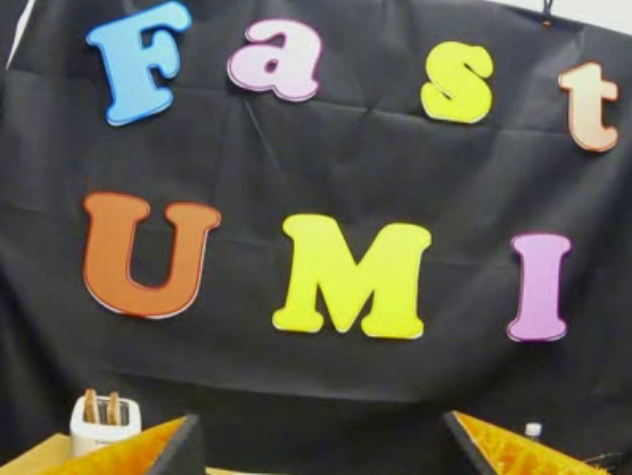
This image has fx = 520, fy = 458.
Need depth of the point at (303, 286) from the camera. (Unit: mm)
Close to 1079 millimetres.
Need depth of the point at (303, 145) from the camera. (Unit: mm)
Close to 1098 millimetres.
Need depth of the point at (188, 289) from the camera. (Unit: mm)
Close to 1066 millimetres.
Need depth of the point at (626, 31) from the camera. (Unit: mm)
Close to 1147 millimetres.
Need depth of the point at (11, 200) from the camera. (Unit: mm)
Close to 1030 millimetres.
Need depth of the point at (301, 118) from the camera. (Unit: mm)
Close to 1102 millimetres.
